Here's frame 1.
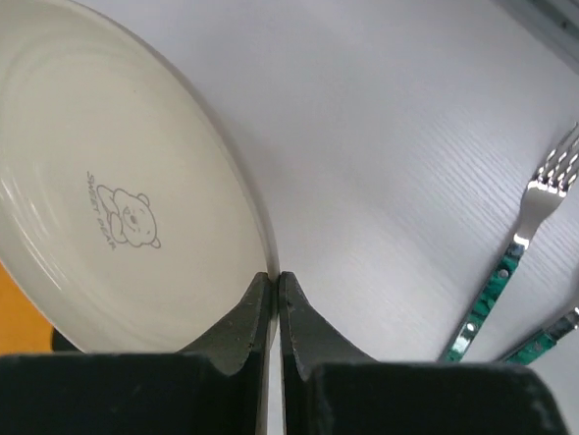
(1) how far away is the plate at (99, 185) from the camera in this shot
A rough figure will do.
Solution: 19cm.
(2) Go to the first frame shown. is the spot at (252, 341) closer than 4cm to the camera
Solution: No.
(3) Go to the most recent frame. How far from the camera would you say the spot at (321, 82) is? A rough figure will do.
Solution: 29cm.
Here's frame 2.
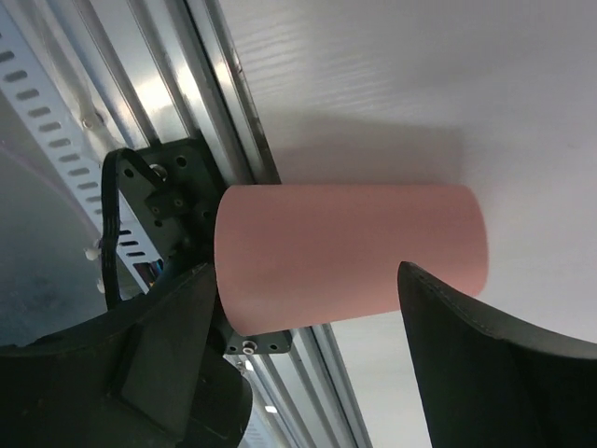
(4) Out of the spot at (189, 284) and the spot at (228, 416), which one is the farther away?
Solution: The spot at (228, 416).
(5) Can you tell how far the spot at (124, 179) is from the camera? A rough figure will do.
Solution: 24cm.
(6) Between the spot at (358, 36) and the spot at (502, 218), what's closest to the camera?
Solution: The spot at (358, 36).
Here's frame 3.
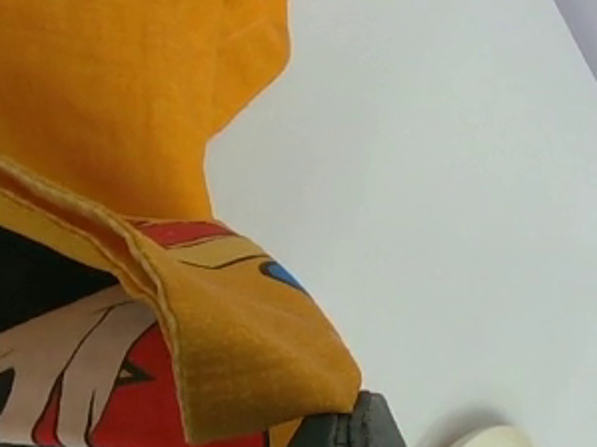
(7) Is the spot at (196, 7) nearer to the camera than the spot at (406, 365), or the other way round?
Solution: The spot at (196, 7).
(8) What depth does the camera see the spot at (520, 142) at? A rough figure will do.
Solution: 67cm.
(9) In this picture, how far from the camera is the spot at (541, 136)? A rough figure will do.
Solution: 69cm.
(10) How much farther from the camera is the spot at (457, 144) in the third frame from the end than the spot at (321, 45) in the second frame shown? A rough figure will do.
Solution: 9cm.
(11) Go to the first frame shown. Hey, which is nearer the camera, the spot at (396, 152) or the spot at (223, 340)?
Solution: The spot at (223, 340).
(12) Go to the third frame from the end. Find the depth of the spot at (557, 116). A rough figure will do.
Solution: 25cm.
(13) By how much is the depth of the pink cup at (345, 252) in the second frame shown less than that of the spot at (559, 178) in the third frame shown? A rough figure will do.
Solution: 56cm.
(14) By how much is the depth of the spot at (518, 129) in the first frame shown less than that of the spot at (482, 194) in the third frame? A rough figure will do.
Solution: 38cm.
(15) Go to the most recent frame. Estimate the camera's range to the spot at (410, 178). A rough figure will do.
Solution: 58cm.
